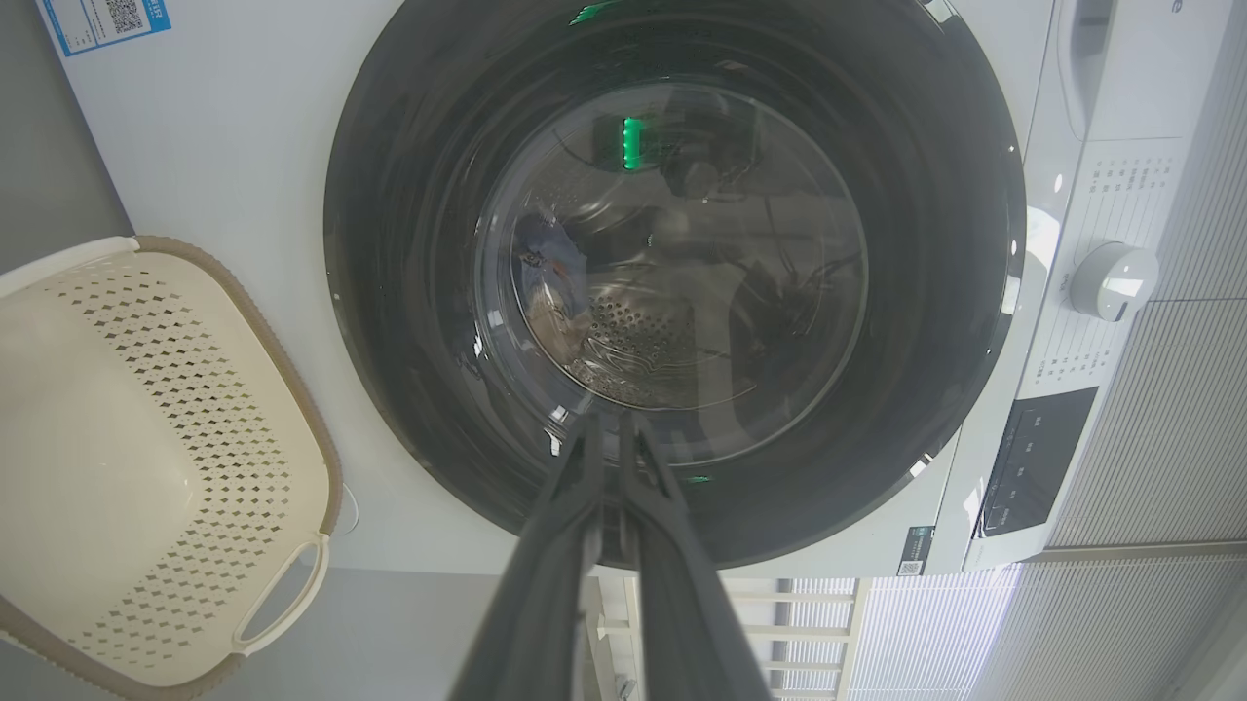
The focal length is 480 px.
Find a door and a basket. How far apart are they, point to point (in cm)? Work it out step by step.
Door: at (935, 196), depth: about 28.2 cm
Basket: at (147, 449), depth: about 39.4 cm
Offset across the image: about 62.6 cm
Depth offset = 39.4 - 28.2 = 11.2 cm
Straight-line distance = sqrt(offset across the image^2 + depth offset^2) = sqrt(62.6^2 + 11.2^2) = 63.6 cm
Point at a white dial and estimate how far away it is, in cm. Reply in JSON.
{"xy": [1111, 280], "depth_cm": 30.6}
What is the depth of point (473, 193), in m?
0.326
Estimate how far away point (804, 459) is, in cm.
37.3
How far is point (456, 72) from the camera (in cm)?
28.2
